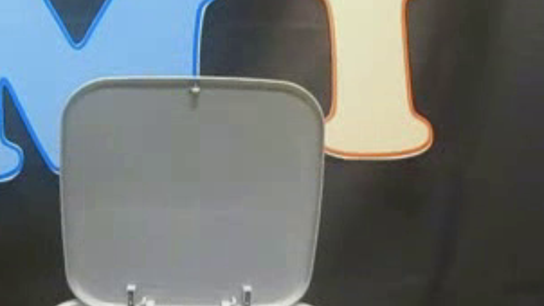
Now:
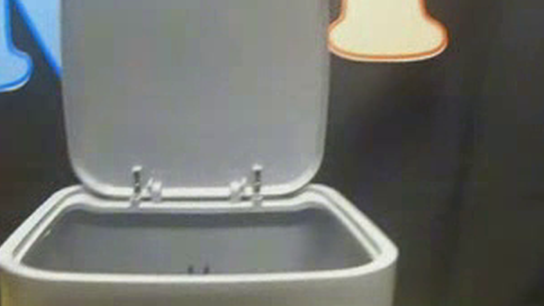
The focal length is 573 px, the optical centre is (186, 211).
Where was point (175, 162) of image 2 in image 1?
[168, 281]
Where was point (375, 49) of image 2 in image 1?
[362, 147]
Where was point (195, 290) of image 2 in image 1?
out of view
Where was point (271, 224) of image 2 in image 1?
out of view
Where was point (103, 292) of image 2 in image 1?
out of view
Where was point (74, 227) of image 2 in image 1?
out of view
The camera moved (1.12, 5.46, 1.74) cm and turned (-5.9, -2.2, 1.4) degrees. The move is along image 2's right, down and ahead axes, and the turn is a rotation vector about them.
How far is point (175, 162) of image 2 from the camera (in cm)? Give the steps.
Same point in image 1: (168, 281)
Lens distortion: too large to triangulate
Depth by eye ~ 41.8 cm
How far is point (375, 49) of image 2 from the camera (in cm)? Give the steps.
Same point in image 1: (362, 147)
Lens distortion: too large to triangulate
Depth by eye ~ 63.8 cm
